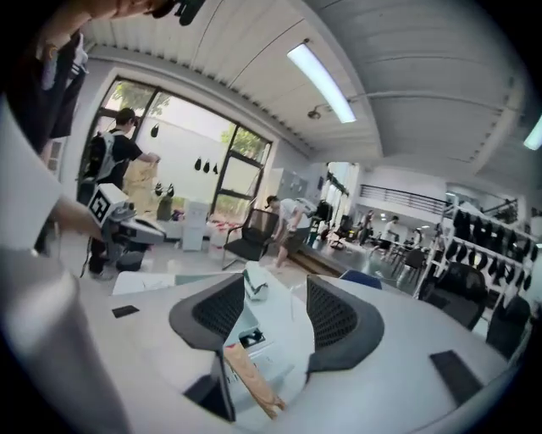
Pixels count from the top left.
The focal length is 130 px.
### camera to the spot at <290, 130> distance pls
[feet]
9.3 feet

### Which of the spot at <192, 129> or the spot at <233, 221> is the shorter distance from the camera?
the spot at <192, 129>

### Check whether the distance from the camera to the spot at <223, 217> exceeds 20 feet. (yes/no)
no

